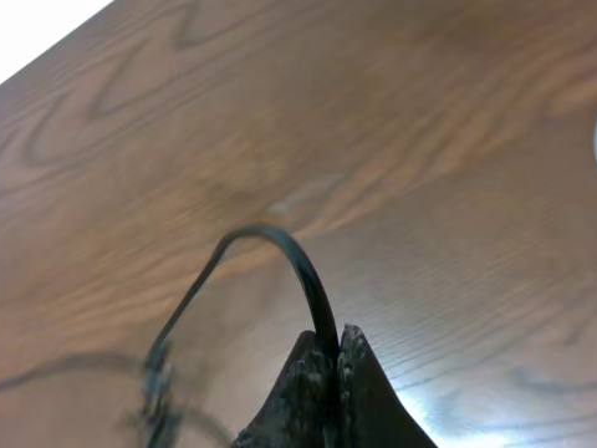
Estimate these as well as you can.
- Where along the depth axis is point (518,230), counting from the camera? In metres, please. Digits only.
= 0.342
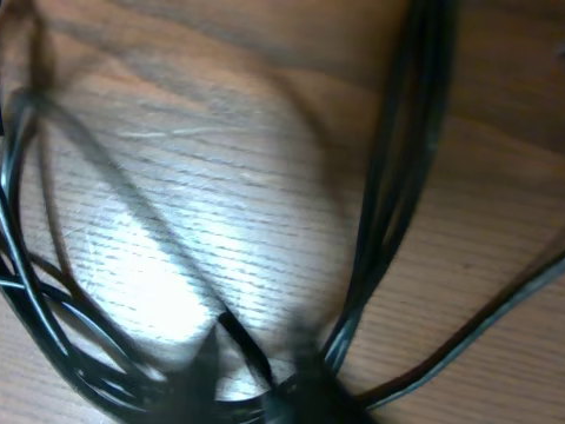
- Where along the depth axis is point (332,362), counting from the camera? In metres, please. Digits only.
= 0.151
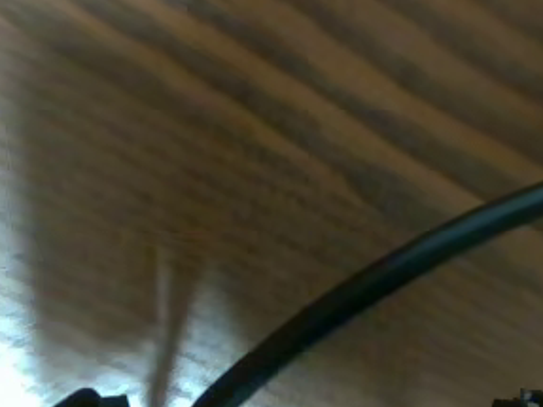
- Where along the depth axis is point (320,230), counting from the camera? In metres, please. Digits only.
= 0.113
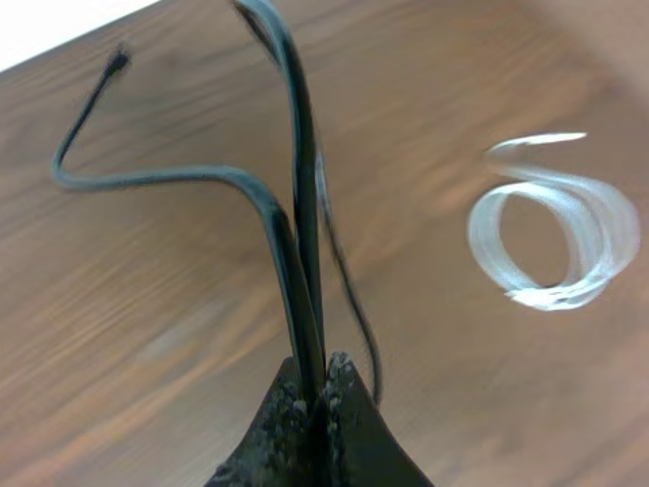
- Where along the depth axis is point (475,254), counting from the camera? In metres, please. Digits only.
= 0.394
